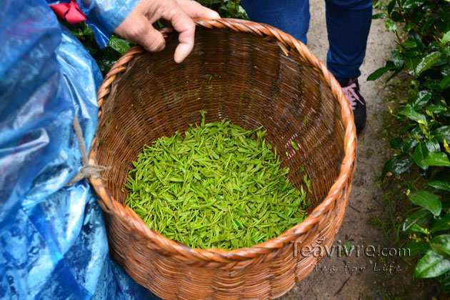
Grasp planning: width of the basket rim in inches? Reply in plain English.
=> That'd be about 12.2in.
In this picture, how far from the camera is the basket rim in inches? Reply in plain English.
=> Roughly 27.8in.
